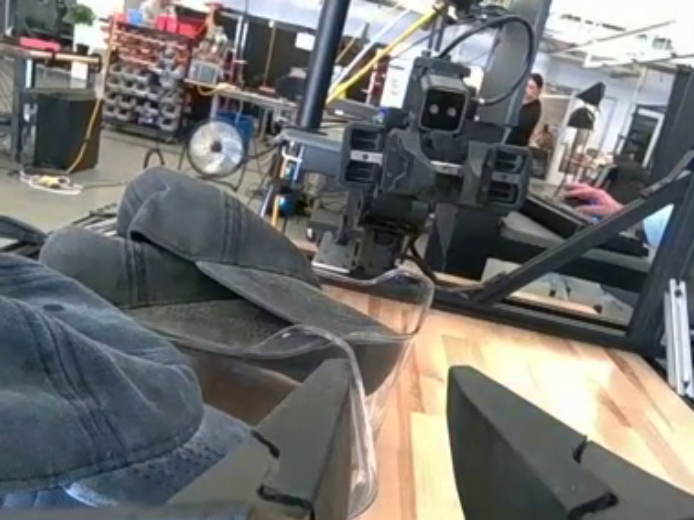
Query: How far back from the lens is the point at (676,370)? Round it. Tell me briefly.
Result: 54 centimetres from the camera.
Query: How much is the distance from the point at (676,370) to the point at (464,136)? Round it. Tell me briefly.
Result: Close to 29 centimetres.
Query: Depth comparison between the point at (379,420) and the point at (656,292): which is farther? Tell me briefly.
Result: Probably the point at (656,292).
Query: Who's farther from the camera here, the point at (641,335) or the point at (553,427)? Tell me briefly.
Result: The point at (641,335) sits farther back.
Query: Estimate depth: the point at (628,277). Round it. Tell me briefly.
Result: Close to 73 centimetres.
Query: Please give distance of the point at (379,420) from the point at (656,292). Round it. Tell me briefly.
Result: approx 35 centimetres
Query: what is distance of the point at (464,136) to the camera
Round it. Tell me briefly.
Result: Depth: 54 centimetres.
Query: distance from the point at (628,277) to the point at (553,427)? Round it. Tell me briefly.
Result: Just about 73 centimetres.
